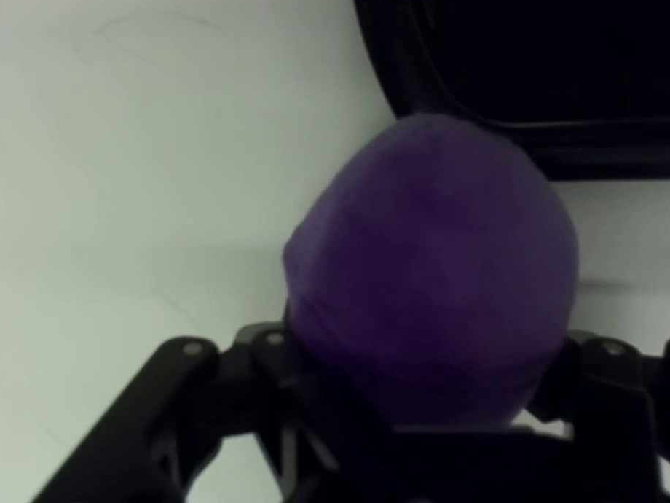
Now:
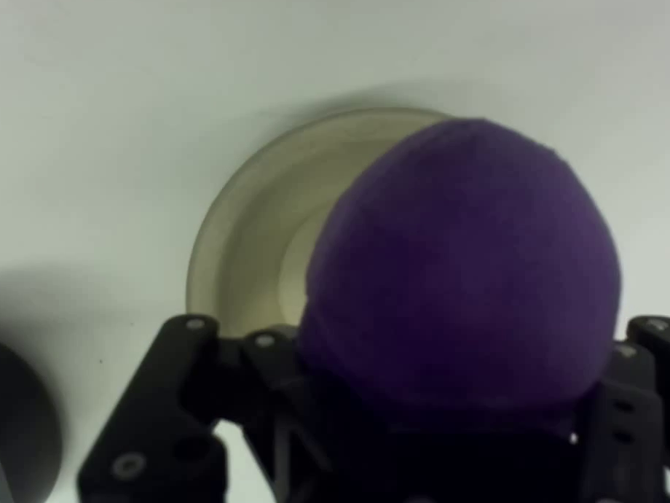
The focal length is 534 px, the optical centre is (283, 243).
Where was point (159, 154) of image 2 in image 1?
out of view
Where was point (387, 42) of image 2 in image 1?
out of view
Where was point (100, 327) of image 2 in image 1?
out of view
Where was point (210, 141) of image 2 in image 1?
out of view
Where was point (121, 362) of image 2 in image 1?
out of view
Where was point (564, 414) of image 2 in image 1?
on the gripper
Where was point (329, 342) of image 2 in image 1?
on the gripper
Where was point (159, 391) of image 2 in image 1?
on the gripper
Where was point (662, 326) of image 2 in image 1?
on the gripper
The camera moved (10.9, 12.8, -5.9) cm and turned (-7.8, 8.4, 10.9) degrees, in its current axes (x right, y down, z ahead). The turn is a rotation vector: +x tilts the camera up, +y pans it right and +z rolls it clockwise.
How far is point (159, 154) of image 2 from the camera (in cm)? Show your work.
In image 1: out of view, so can't triangulate
Estimated depth ~ 24.8 cm
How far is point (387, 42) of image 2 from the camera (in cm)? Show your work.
In image 1: out of view, so can't triangulate
Estimated depth ~ 23.0 cm
